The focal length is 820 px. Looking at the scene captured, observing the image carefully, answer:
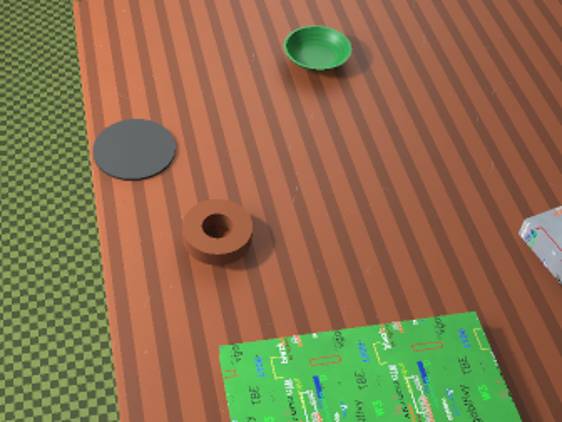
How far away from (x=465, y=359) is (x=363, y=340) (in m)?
0.092

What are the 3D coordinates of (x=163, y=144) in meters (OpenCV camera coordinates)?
(-0.134, -0.075, 0.917)

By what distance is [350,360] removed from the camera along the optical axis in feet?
2.444

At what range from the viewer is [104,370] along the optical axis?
1679 millimetres

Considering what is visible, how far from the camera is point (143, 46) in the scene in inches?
40.57

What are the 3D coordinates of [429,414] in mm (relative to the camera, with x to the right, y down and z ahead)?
(127, 175, 718)

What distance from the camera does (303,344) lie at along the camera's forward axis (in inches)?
29.62

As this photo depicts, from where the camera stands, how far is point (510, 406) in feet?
2.391

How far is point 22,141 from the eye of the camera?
2076mm

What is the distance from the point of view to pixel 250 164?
2.991ft

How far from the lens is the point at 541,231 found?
2.780 feet

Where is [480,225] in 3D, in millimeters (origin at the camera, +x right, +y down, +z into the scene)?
(208, 15, 878)

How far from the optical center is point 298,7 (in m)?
1.098
